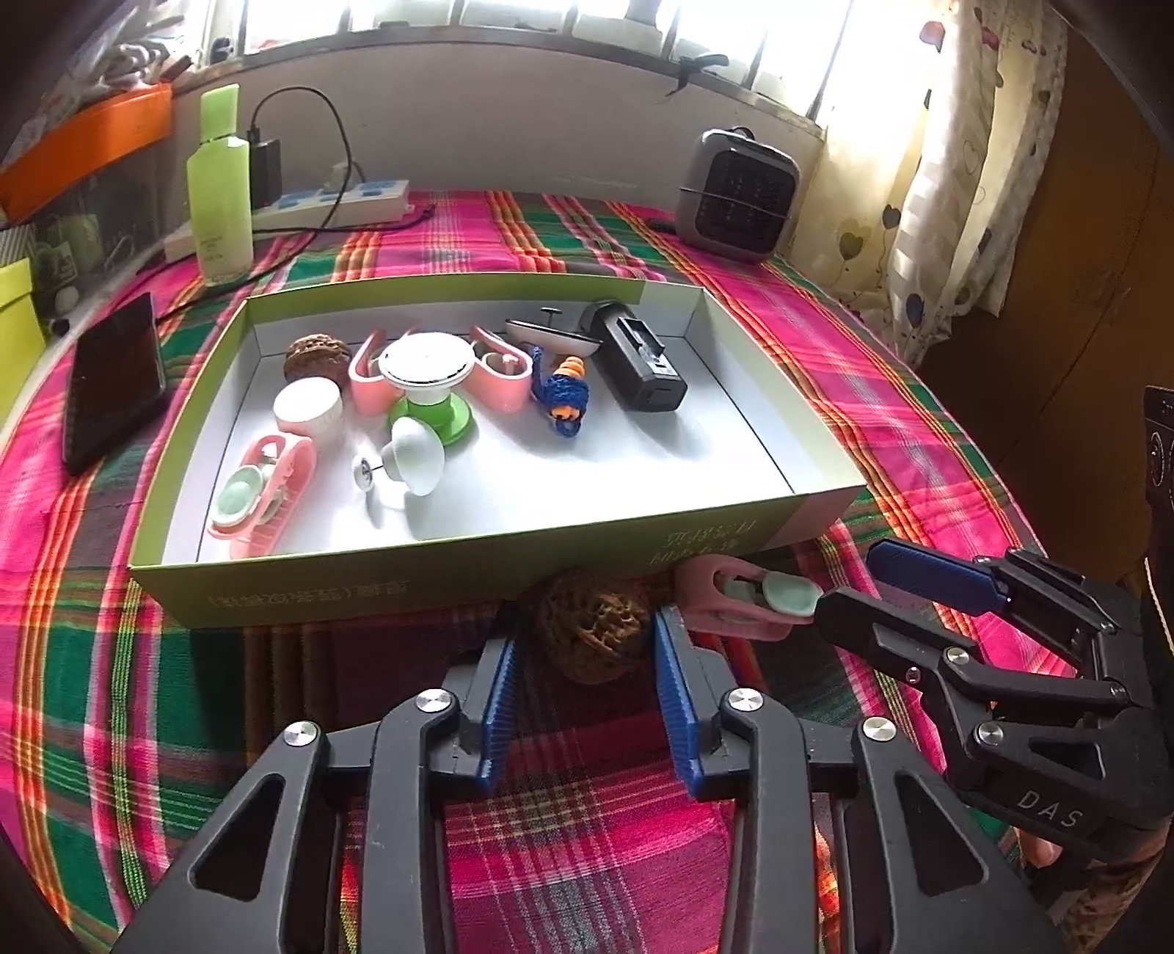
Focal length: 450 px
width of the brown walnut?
roughly 2.9 cm
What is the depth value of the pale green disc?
roughly 12.8 cm
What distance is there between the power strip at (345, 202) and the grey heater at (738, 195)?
roughly 36.3 cm
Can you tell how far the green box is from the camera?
roughly 11.5 cm
